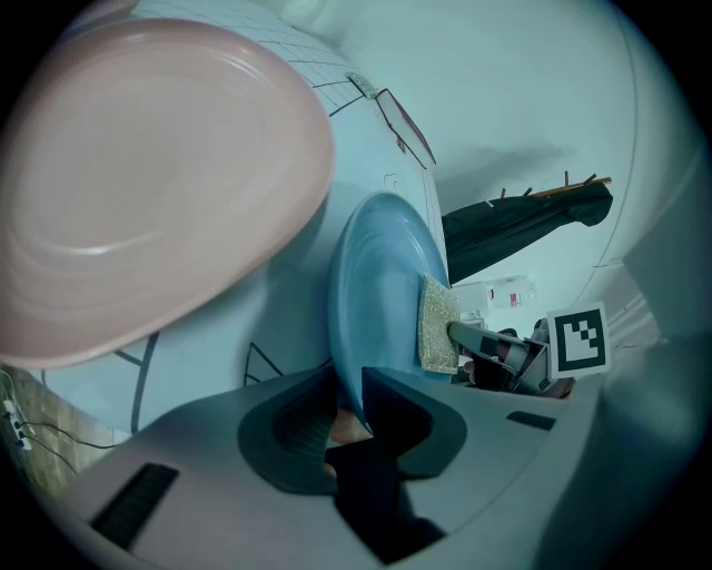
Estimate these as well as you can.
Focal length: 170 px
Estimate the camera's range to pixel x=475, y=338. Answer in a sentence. Seen from the camera, pixel x=475, y=338 lies at a depth of 6.7 in.
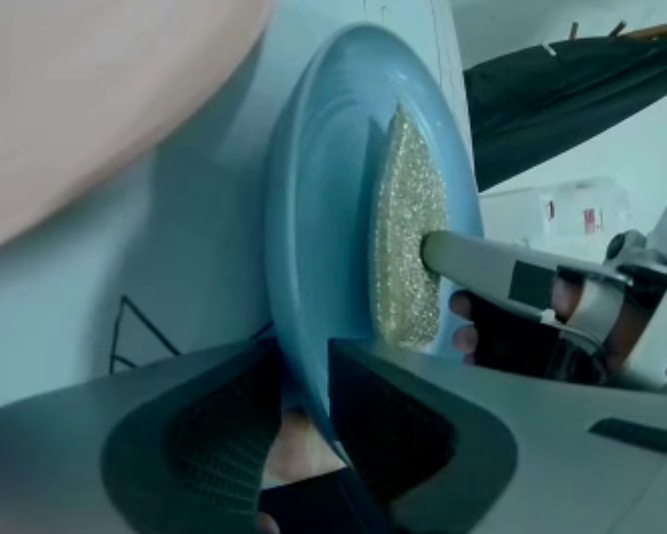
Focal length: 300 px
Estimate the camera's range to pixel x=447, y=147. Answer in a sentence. Seen from the camera, pixel x=447, y=147 lies at a depth of 9.0 in.
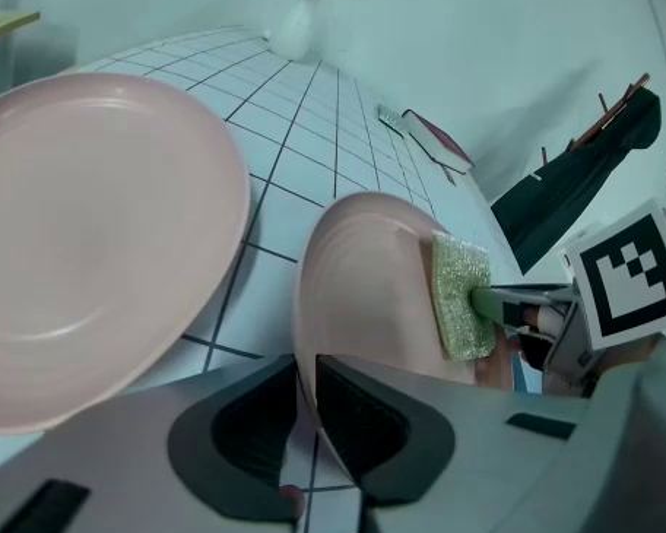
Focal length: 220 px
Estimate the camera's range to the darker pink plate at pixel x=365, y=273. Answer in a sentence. Seen from the camera, the darker pink plate at pixel x=365, y=273 lies at a depth of 7.2 in.
